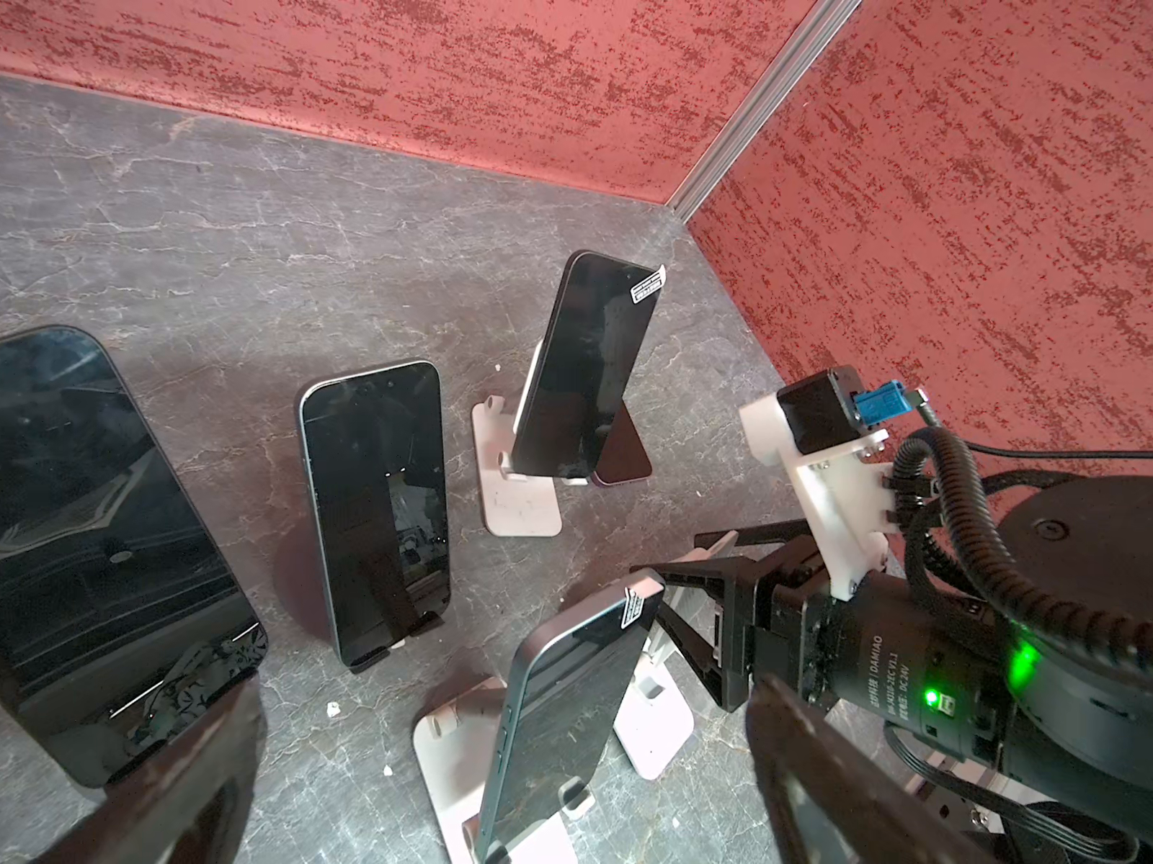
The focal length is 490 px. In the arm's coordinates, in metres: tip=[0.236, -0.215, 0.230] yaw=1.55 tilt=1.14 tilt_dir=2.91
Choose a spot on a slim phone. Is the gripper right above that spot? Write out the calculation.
Slim phone: at (609, 292)
Spot straight below the gripper: (331, 763)
Gap right in the picture ≈ 0.099 m
Gap up in the picture ≈ 0.228 m
Picture right, in the arm's axes = (cos(yaw), sin(yaw)) = (cos(1.55), sin(1.55)) = (0.021, 1.000)
Picture up, in the arm's axes = (-sin(yaw), cos(yaw)) = (-1.000, 0.021)
Move = gap right × picture right + gap up × picture up = 0.099 × (0.021, 1.000) + 0.228 × (-1.000, 0.021) = (-0.226, 0.104) m
Target = tip + move = (0.236, -0.215) + (-0.226, 0.104) = (0.010, -0.111) m
Length of the move = √((-0.226)² + 0.104²) = 0.249 m
Lined up (within 0.02 m)? 0.249 ≥ 0.02, so no
